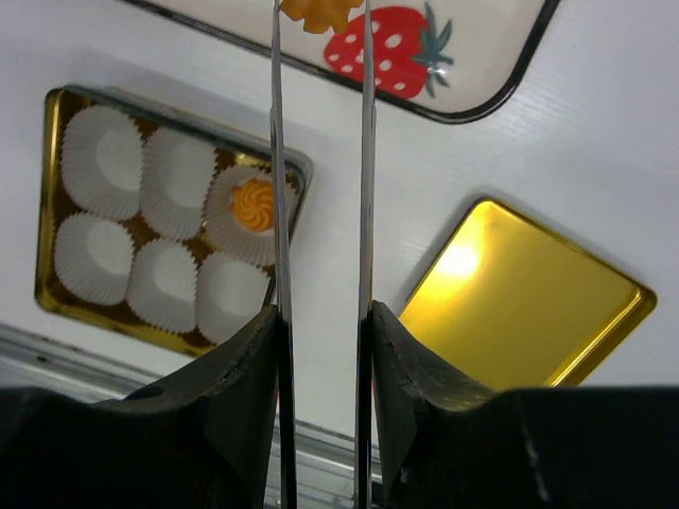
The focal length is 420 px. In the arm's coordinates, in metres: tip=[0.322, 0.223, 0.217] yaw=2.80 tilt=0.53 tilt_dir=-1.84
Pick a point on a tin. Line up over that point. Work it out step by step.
Tin: at (48, 191)
Where the gripper would land: (346, 200)
Gap right in the image ≈ -0.207 m
Gap up in the image ≈ 0.016 m
Image right, in the arm's axes = (cos(yaw), sin(yaw)) = (cos(2.80), sin(2.80)) = (-0.942, 0.335)
Image up, in the arm's axes = (-sin(yaw), cos(yaw)) = (-0.335, -0.942)
Move = gap right × image right + gap up × image up = -0.207 × (-0.942, 0.335) + 0.016 × (-0.335, -0.942) = (0.190, -0.084) m
New position = tip + move = (0.322, 0.223) + (0.190, -0.084) = (0.512, 0.139) m
Distance to move = √(0.190² + (-0.084)²) = 0.208 m
Already lined up (within 0.02 m)? 0.208 ≥ 0.02, so no
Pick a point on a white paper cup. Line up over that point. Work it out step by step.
White paper cup: at (225, 237)
Where the gripper would land: (346, 200)
Gap right in the image ≈ -0.092 m
Gap up in the image ≈ -0.023 m
Image right, in the arm's axes = (cos(yaw), sin(yaw)) = (cos(2.80), sin(2.80)) = (-0.942, 0.335)
Image up, in the arm's axes = (-sin(yaw), cos(yaw)) = (-0.335, -0.942)
Move = gap right × image right + gap up × image up = -0.092 × (-0.942, 0.335) + (-0.023) × (-0.335, -0.942) = (0.094, -0.009) m
New position = tip + move = (0.322, 0.223) + (0.094, -0.009) = (0.416, 0.214) m
Distance to move = √(0.094² + (-0.009)²) = 0.094 m
Already lined up (within 0.02 m)? 0.094 ≥ 0.02, so no
